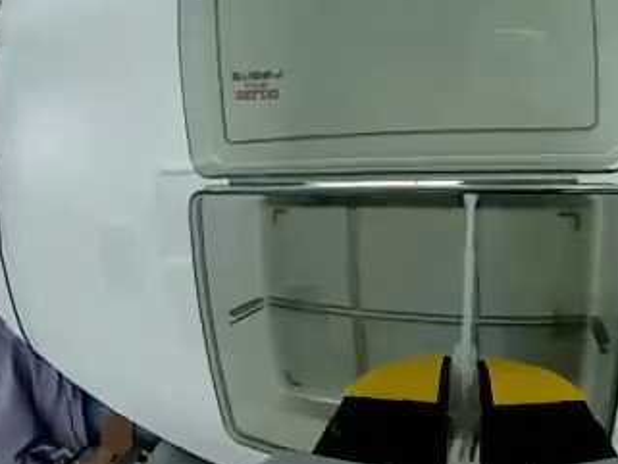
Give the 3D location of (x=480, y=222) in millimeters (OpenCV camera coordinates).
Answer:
(69, -3, 153)

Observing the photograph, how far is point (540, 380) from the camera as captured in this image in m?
0.087

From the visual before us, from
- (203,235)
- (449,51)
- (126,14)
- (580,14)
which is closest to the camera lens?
(580,14)

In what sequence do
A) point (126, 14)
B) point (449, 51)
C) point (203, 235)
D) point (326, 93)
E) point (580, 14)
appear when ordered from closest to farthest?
point (580, 14) → point (449, 51) → point (326, 93) → point (203, 235) → point (126, 14)

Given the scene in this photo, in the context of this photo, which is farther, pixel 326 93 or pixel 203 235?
pixel 203 235

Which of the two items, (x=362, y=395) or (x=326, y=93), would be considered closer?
(x=362, y=395)

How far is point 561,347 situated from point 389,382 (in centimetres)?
9.9

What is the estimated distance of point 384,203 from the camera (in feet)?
0.561

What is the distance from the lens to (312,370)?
203 millimetres

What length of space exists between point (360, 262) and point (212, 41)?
0.373 ft

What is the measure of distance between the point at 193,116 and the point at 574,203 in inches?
6.25

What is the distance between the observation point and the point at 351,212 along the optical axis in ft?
0.588

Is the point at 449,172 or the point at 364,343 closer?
the point at 449,172

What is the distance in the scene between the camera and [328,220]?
0.186 m

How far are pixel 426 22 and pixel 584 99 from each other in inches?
2.22

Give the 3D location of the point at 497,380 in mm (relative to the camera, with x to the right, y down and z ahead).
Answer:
(45, 39, 91)

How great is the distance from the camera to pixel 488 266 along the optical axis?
15.4cm

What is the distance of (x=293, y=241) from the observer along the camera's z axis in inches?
7.73

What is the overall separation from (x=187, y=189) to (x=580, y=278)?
0.206m

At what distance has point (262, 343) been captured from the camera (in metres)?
0.206

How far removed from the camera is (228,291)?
18.2 centimetres

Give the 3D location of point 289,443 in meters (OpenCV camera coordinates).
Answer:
(-0.016, 0.097, 0.171)

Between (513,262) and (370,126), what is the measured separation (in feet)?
0.262
